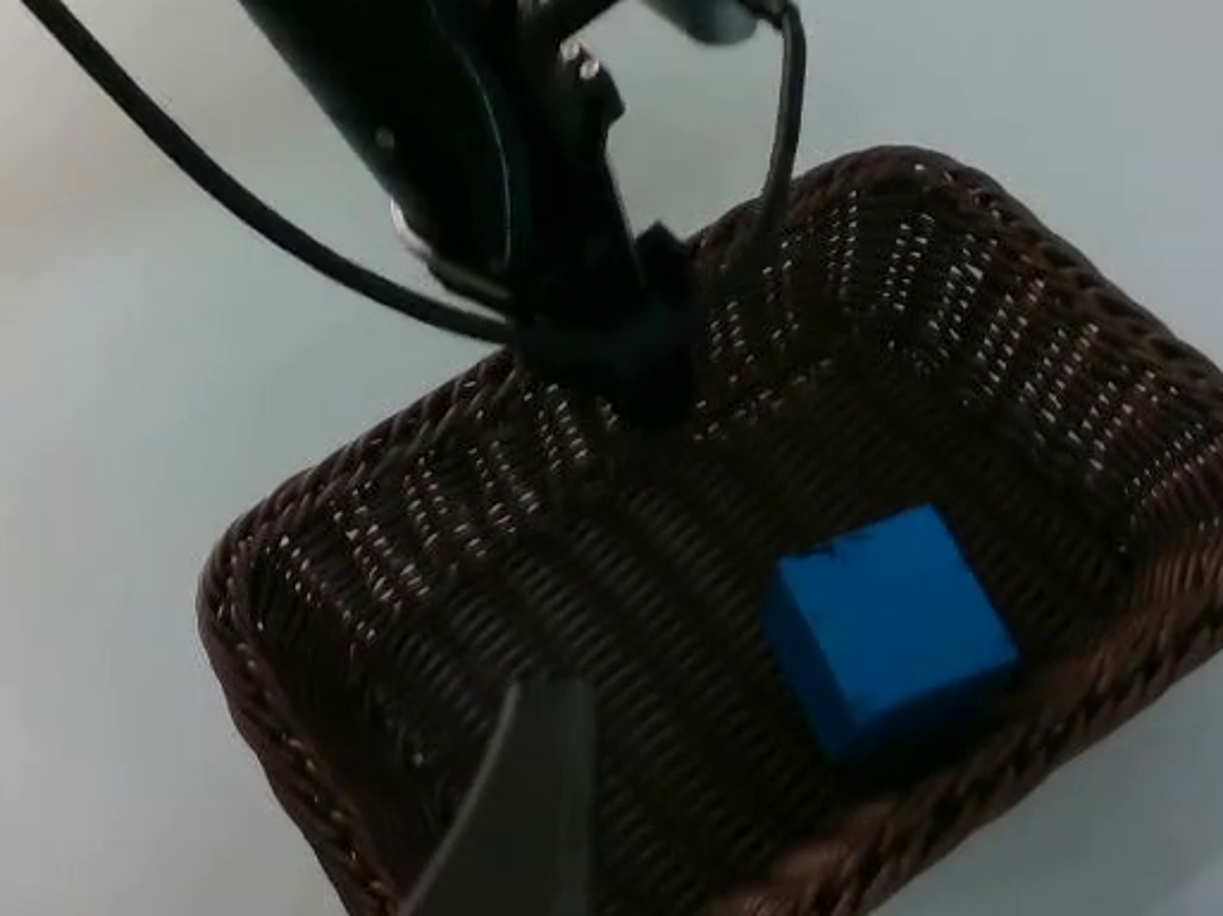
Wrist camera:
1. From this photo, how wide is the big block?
around 65mm
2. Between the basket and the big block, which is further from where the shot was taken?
the basket
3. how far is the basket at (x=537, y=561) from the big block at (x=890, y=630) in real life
around 125mm
